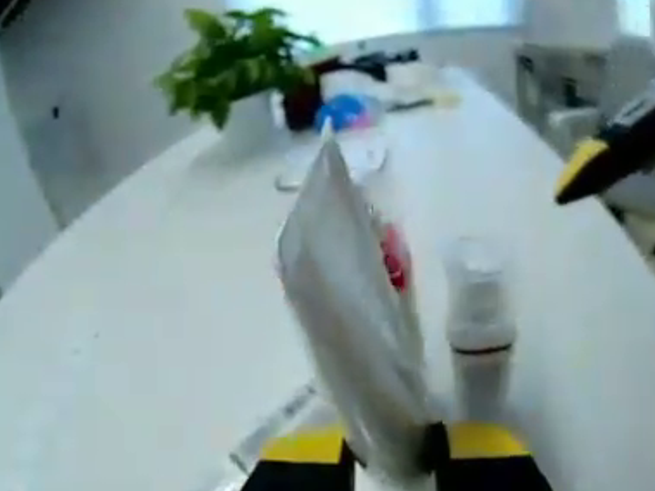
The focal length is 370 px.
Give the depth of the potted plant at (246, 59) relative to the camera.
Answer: Approx. 68.7 centimeters.
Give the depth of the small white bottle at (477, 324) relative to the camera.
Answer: Approx. 13.6 centimeters.
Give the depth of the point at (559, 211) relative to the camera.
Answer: Approx. 34.3 centimeters.
